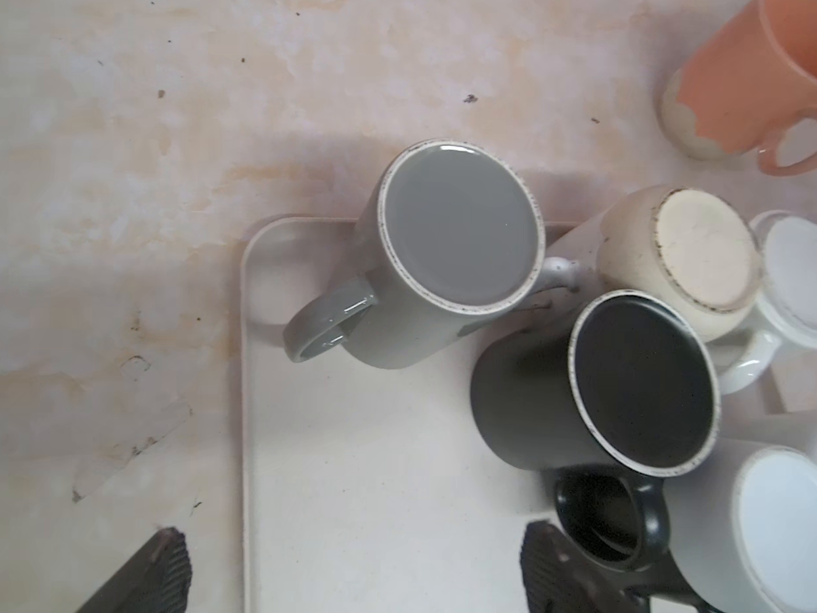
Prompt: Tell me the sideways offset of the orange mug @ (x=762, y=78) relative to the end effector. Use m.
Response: Right: 0.296 m.

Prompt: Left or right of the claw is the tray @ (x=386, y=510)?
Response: Right.

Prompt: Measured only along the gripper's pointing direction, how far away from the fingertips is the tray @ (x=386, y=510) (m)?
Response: About 0.116 m.

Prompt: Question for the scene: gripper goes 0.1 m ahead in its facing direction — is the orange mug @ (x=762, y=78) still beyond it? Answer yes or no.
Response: Yes.

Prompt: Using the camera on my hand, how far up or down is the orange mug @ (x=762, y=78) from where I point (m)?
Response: Up: 0.082 m.

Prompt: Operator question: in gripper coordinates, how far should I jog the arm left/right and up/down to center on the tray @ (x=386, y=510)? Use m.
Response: Right: 0.022 m and down: 0.125 m.

